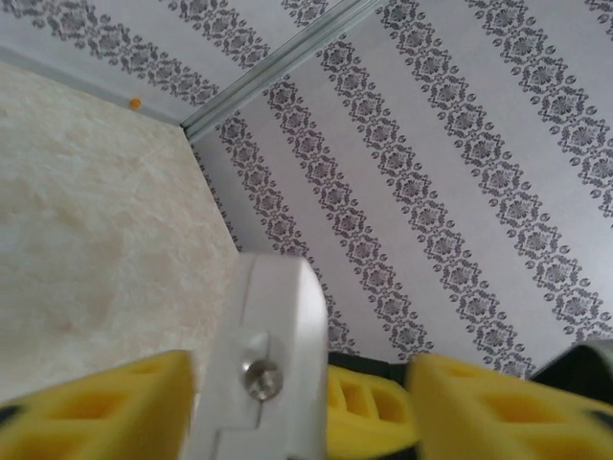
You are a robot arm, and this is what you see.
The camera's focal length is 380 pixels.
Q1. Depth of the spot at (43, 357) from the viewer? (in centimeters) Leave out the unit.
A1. 33.5

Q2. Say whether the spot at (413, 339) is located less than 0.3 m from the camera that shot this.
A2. No

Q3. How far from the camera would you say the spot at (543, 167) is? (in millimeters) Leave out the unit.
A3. 617

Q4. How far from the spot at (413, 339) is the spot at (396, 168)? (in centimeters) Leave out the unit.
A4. 31.9

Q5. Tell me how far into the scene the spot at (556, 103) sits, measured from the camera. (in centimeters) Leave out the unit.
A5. 60.9

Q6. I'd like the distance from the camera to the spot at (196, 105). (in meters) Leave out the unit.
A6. 0.804

